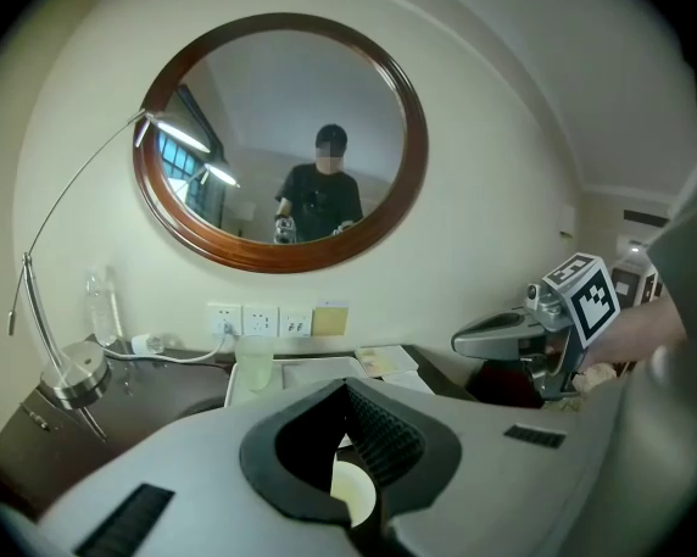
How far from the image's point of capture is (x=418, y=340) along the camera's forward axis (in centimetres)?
68.9

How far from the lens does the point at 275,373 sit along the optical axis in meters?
0.384

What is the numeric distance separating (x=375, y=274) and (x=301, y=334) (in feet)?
0.920

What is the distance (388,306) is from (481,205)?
57.7 centimetres

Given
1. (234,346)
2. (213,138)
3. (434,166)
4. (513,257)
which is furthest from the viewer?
(513,257)

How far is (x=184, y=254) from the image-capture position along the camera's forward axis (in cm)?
35.2

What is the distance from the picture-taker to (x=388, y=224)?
1.645ft

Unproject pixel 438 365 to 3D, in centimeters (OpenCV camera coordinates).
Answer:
(43.9, 42.0, 79.5)

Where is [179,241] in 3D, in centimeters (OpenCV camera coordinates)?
(-38.1, -8.6, 32.4)

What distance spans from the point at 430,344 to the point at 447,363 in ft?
0.803

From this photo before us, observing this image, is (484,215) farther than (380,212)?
Yes

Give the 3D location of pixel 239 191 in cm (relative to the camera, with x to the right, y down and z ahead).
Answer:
(-24.7, -19.9, 36.1)

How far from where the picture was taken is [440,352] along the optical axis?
0.772 meters

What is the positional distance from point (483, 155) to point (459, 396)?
0.881m

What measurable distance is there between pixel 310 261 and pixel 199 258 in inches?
10.84

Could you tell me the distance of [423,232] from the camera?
1.865 ft

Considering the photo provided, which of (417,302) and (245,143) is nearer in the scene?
(245,143)

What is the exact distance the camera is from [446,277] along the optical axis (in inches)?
25.84

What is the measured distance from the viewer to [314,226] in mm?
439

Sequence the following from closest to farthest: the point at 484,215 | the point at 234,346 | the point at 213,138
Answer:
the point at 213,138 < the point at 234,346 < the point at 484,215

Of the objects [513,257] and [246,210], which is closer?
[246,210]

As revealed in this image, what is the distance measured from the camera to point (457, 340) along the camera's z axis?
192mm

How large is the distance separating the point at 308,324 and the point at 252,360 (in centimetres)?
21.5
